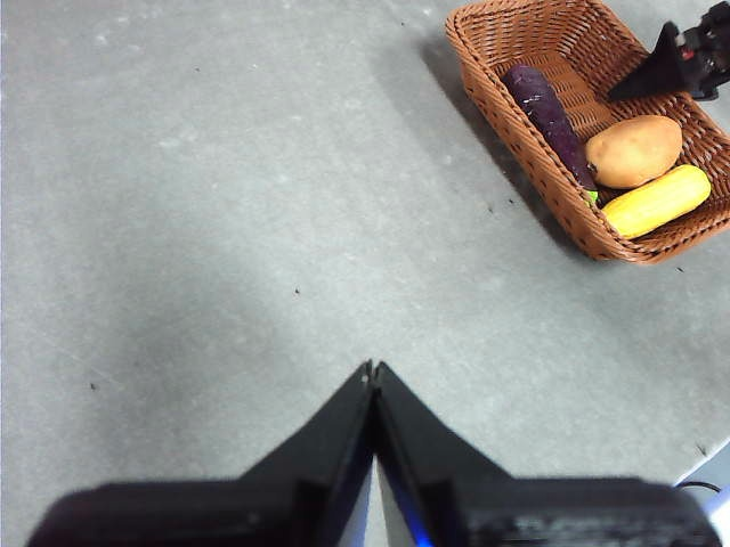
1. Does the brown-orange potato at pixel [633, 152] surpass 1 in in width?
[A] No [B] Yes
[B] Yes
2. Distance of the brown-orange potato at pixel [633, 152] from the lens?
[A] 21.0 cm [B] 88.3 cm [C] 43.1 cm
[C] 43.1 cm
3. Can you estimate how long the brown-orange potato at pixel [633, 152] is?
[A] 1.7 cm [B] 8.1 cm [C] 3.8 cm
[B] 8.1 cm
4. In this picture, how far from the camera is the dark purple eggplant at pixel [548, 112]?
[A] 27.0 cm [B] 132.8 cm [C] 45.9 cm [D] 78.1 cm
[C] 45.9 cm
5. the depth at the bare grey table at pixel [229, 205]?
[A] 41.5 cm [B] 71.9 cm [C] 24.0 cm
[A] 41.5 cm
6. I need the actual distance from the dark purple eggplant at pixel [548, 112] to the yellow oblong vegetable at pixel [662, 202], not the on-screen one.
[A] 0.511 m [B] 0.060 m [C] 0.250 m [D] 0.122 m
[D] 0.122 m
